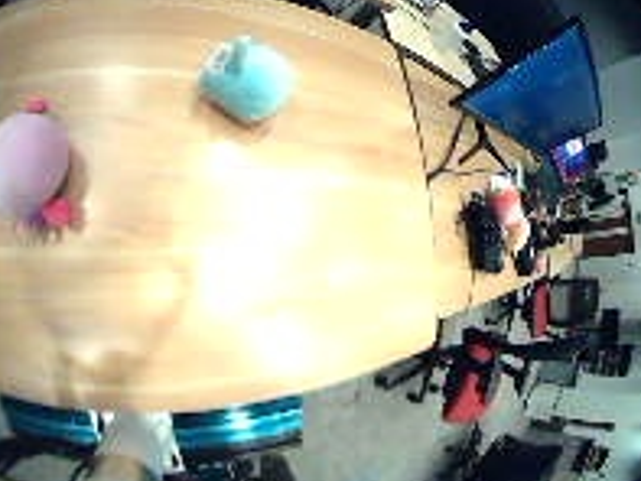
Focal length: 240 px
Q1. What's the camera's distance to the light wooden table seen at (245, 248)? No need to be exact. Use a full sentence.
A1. The range from the camera to the light wooden table seen at (245, 248) is 12 inches.

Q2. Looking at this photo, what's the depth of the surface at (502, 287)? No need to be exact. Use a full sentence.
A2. The depth of the surface at (502, 287) is 29 inches.

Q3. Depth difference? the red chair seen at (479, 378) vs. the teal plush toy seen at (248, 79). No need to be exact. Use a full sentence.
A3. Taking the teal plush toy seen at (248, 79) as the reference, the red chair seen at (479, 378) is farther away by 24 inches.

